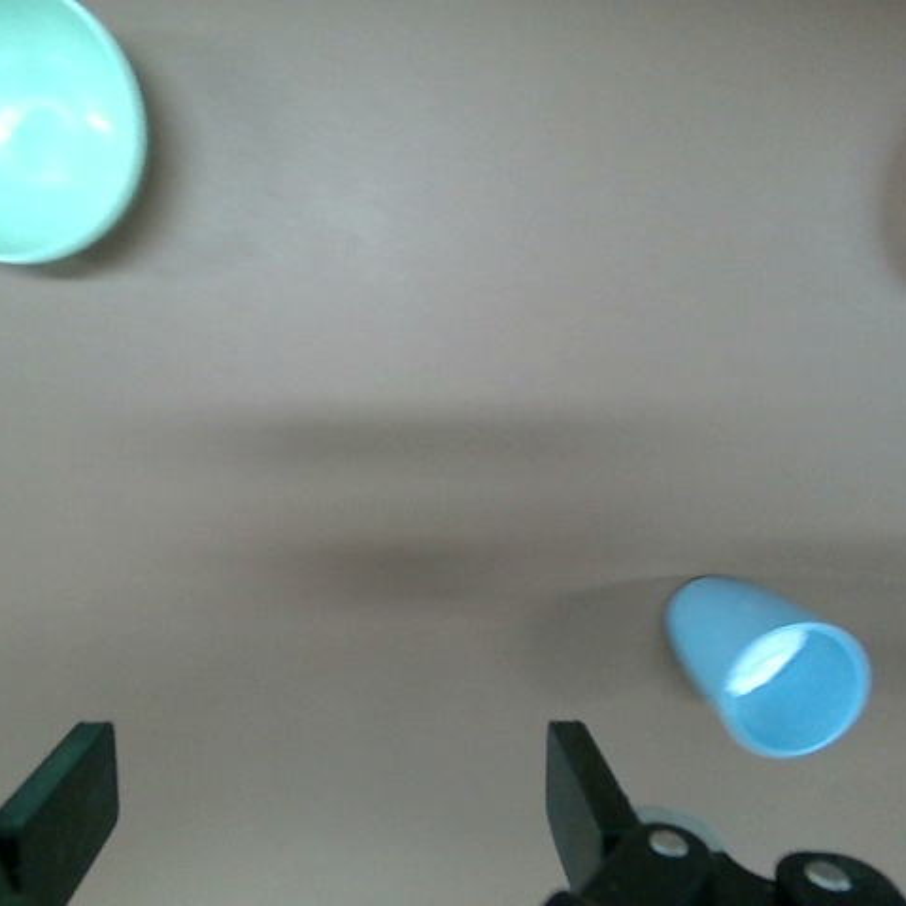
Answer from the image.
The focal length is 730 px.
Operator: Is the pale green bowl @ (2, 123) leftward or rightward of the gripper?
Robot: left
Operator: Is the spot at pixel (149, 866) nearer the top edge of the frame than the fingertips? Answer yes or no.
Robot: no
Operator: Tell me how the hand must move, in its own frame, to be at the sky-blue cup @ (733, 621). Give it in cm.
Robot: 20.8cm to the right; 4.9cm down; 24.1cm forward
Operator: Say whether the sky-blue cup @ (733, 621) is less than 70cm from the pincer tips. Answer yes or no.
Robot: yes
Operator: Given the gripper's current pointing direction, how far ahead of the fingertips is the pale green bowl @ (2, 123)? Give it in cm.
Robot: 25.4cm
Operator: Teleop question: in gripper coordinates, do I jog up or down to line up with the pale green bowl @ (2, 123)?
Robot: up
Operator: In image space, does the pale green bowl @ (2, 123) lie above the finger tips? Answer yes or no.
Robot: yes
